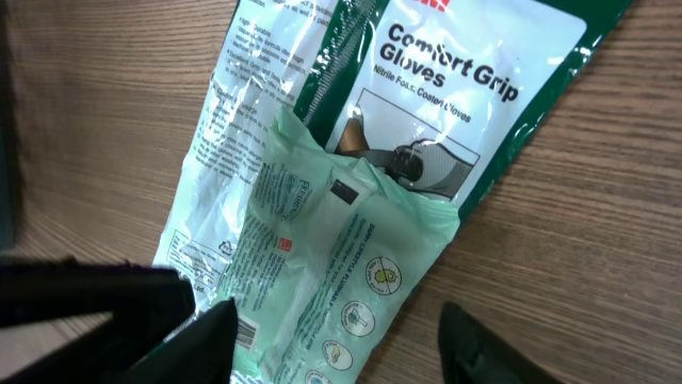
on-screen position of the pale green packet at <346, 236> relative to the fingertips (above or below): above
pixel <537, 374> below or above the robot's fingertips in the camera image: below
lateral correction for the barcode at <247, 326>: left
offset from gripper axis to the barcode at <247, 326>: left: 0.04 meters / down: 0.05 meters
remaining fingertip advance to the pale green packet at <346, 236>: 0.03 meters
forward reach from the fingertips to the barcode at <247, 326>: 0.04 meters
